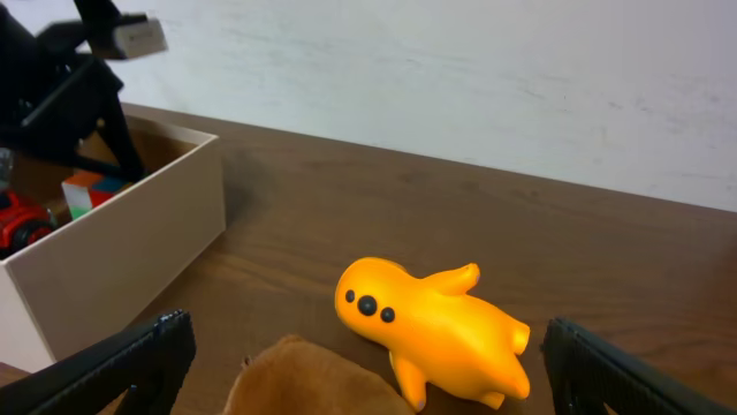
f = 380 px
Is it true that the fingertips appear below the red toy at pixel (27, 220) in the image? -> Yes.
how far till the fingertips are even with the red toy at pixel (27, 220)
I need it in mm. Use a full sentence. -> The red toy at pixel (27, 220) lies ahead of the gripper tips, along the gripper axis, by 198 mm.
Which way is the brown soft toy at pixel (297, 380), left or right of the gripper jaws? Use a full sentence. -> To bring the tool in line with the brown soft toy at pixel (297, 380), nudge it left.
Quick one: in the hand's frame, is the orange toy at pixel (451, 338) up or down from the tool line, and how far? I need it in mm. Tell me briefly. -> Shift 103 mm down.
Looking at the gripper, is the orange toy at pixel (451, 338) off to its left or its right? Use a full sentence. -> Relative to the gripper, the orange toy at pixel (451, 338) is on the right.
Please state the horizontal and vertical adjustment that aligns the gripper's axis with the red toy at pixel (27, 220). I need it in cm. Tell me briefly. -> Move 27.9 cm left and 6.6 cm down.
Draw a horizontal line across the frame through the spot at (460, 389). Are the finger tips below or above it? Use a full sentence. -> In the frame, the finger tips are above the spot at (460, 389).
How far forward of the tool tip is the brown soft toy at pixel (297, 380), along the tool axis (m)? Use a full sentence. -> Depth-wise, along the approach, the brown soft toy at pixel (297, 380) lies in front of the fingers by 0.067 m.
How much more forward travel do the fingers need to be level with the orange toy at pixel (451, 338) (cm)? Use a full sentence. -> Only counting the approach direction, the orange toy at pixel (451, 338) is forward of the fingertip plane by 10.8 cm.
